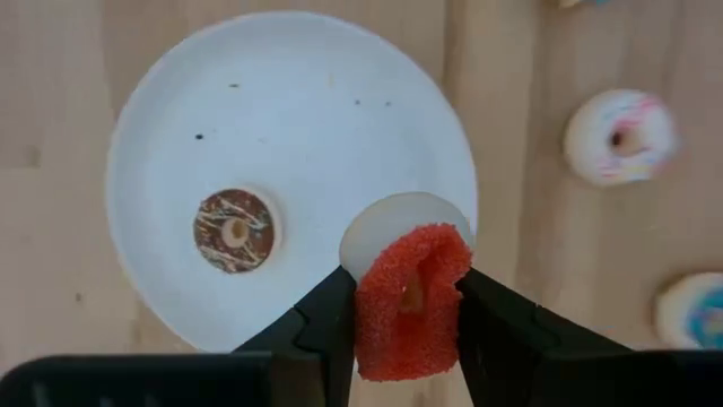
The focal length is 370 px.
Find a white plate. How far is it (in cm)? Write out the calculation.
Pixel: (324, 120)
Opposite edges: (116, 241), (432, 80)
Apparent size = √((432 − 116)² + (241 − 80)²) = 355 px
True size ≈ 19.0 cm
Distance from the camera = focal length × true size ÷ apparent size = 370 × 19.0 ÷ 355 = 19.8 cm
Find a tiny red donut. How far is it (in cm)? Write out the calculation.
Pixel: (404, 345)
Opposite edges: (398, 379), (420, 226)
Apparent size = √((420 − 398)² + (379 − 226)²) = 155 px
True size ≈ 3.9 cm
Distance from the camera = focal length × true size ÷ apparent size = 370 × 3.9 ÷ 155 = 9.3 cm
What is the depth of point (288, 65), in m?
0.192
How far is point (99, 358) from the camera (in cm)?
3.6
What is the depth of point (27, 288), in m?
0.231
